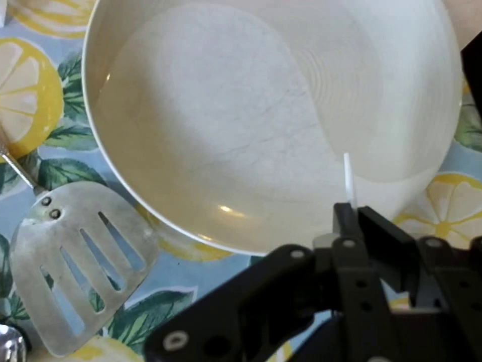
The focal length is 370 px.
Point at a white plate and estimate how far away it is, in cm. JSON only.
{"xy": [242, 88], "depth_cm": 23.6}
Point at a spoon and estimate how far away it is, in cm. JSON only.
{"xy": [1, 347], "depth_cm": 19.6}
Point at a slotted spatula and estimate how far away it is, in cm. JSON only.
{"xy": [79, 210], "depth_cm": 21.4}
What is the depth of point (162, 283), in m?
0.222
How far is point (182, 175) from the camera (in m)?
0.218
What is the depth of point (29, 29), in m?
0.239
